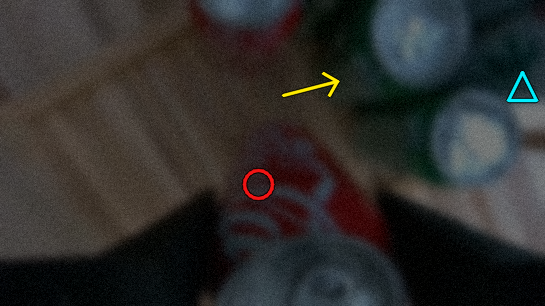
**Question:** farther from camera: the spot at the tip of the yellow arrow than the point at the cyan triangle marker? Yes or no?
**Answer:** yes

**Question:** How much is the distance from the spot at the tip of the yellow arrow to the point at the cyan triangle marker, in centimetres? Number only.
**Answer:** 10.4

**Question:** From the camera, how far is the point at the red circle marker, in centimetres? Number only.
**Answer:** 8.6

